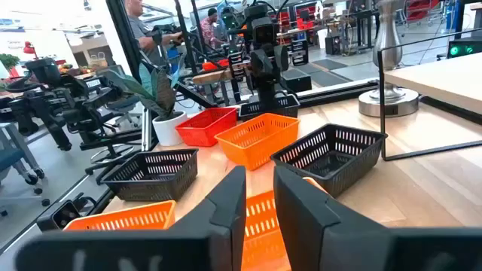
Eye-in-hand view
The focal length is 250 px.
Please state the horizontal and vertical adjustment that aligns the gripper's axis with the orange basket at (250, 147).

right: 0.7 cm; down: 12.7 cm

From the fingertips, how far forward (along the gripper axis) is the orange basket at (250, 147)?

~32.8 cm

